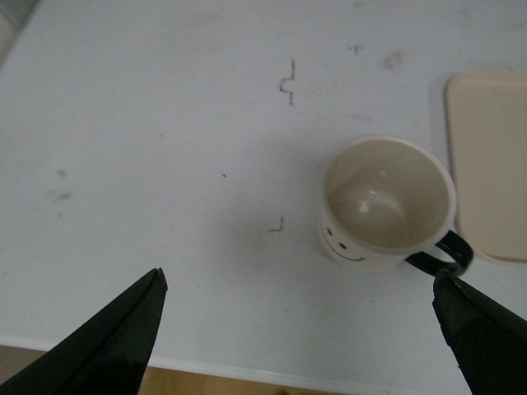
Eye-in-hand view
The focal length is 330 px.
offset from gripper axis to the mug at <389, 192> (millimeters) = right by 111; down by 79
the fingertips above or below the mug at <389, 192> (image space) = below
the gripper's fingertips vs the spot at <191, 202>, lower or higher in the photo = lower
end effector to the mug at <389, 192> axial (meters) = 0.198
